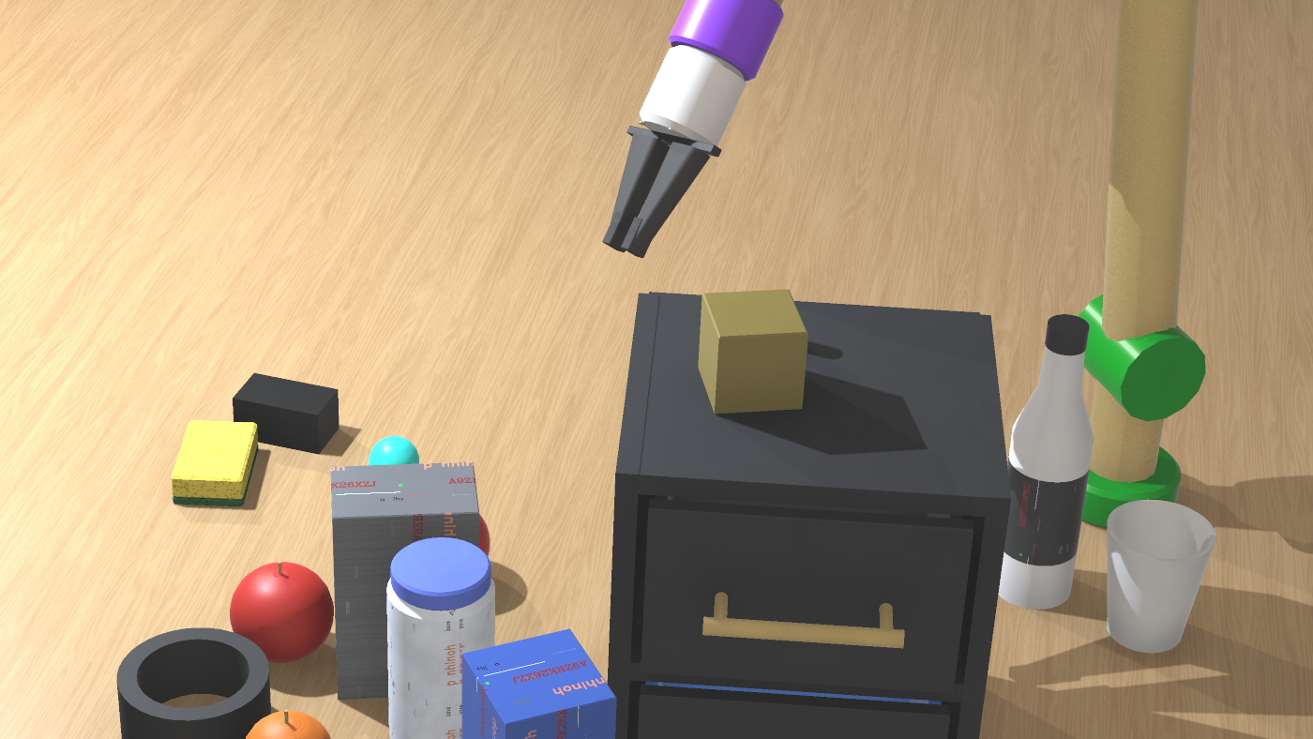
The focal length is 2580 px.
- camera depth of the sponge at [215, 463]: 2.02 m
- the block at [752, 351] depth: 1.58 m
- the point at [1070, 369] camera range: 1.85 m
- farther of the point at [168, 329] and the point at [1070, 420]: the point at [168, 329]
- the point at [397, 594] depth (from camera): 1.70 m
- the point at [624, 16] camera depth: 2.87 m
